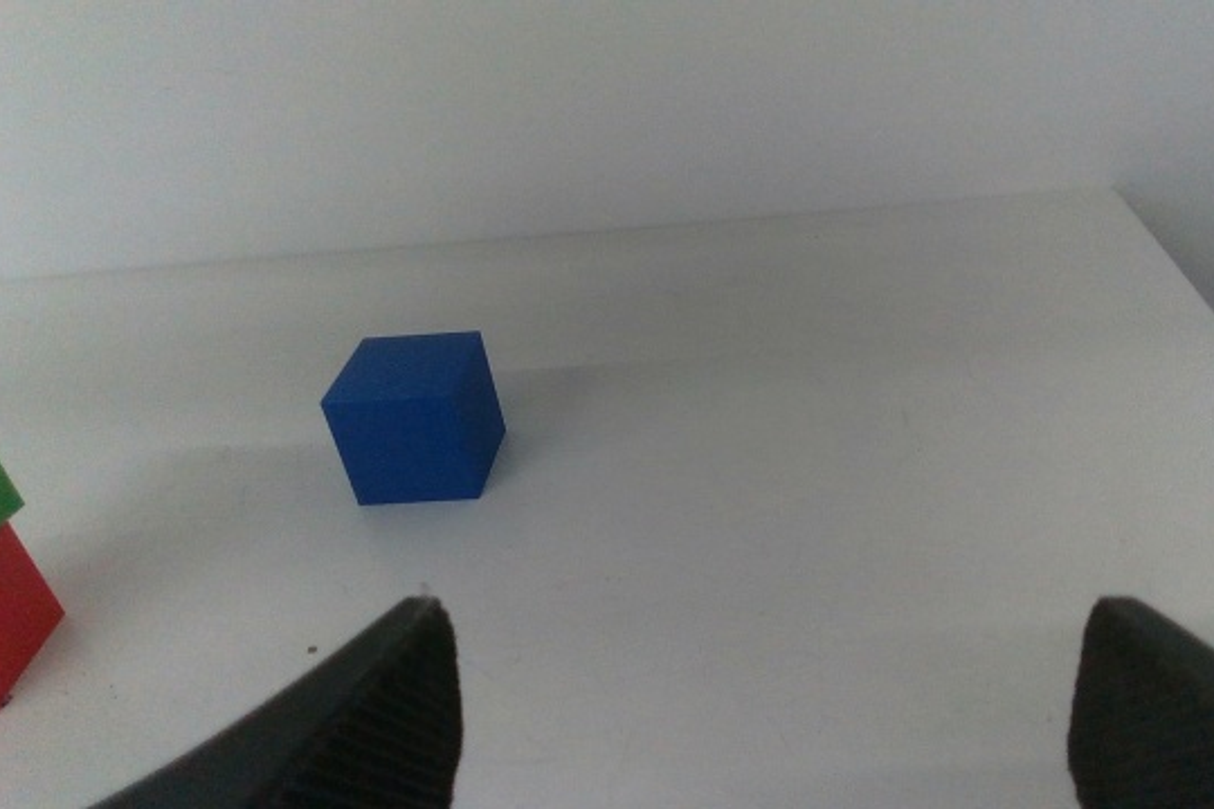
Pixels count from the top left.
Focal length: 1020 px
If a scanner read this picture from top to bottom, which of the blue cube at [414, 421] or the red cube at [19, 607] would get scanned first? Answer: the blue cube
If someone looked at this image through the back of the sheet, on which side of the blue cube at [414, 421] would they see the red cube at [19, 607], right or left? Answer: right
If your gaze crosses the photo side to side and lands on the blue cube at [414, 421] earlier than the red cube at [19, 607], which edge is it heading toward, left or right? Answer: left
